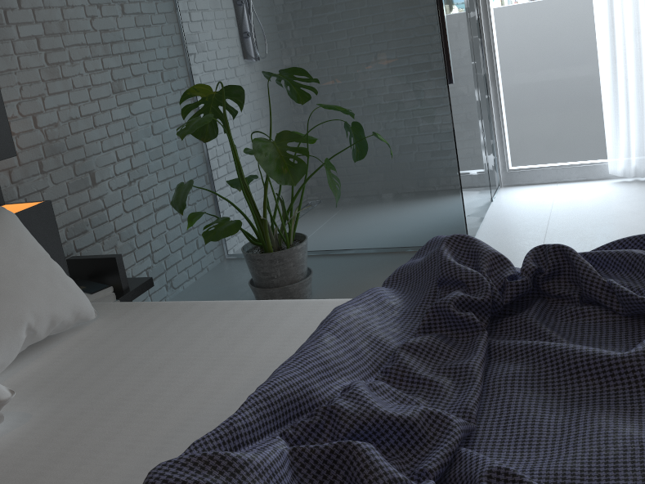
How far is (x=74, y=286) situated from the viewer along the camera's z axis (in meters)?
2.18

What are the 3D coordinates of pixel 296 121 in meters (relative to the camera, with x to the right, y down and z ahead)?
(-0.14, -0.63, 3.75)

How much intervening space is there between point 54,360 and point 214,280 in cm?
184

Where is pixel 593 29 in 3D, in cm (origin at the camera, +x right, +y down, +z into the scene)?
(163, -128, 424)

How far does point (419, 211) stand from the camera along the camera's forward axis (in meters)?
3.68

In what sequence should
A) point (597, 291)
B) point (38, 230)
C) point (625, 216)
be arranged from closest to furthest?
point (597, 291)
point (38, 230)
point (625, 216)

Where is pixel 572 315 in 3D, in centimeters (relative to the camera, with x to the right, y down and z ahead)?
(51, 15, 150)

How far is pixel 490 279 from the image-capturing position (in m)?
1.60

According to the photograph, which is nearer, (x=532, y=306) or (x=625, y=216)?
(x=532, y=306)

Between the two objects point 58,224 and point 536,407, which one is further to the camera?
point 58,224

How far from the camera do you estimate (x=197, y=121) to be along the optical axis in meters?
2.85

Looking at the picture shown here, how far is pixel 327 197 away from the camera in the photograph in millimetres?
3835

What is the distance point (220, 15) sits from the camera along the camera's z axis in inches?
146

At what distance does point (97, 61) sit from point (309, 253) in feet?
4.95

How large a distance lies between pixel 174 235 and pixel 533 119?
237cm

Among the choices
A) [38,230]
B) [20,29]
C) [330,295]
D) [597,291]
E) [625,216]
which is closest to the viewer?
[597,291]

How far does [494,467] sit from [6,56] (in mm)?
2430

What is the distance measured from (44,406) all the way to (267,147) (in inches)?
51.6

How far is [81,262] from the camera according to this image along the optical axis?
116 inches

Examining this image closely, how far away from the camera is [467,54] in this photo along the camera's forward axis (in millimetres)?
3927

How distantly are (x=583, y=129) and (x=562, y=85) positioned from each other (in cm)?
31

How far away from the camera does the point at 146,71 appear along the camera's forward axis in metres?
3.53

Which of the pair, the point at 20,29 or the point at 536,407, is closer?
the point at 536,407
